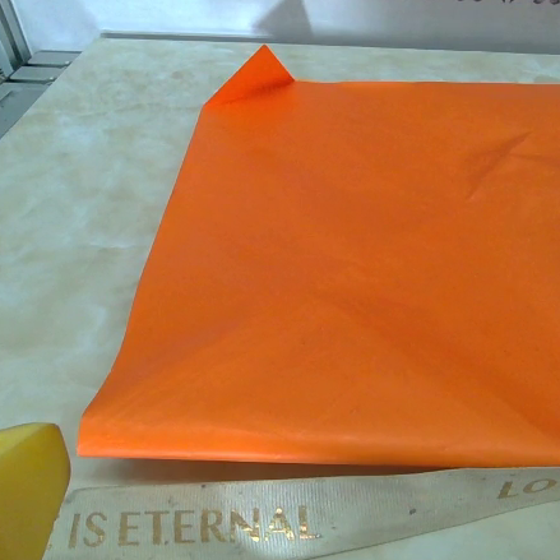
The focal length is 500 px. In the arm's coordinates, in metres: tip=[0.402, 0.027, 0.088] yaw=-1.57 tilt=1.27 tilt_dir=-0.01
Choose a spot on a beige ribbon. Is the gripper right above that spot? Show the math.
Beige ribbon: pixel (295, 510)
Where the gripper would land: (307, 550)
Error right in the picture ~ -0.004 m
Error up in the picture ~ 0.018 m
Picture right, in the arm's axes = (cos(yaw), sin(yaw)) = (cos(-1.57), sin(-1.57)) = (0.001, -1.000)
Picture up, in the arm's axes = (-sin(yaw), cos(yaw)) = (1.000, 0.001)
Move = error right * picture right + error up * picture up = -0.004 * (0.001, -1.000) + 0.018 * (1.000, 0.001) = (0.018, 0.004) m
New position = tip + move = (0.402, 0.027) + (0.018, 0.004) = (0.420, 0.031) m
Distance to move = sqrt(0.018**2 + 0.004**2) = 0.018 m
Lined up (within 0.02 m)? 0.018 < 0.02, so yes
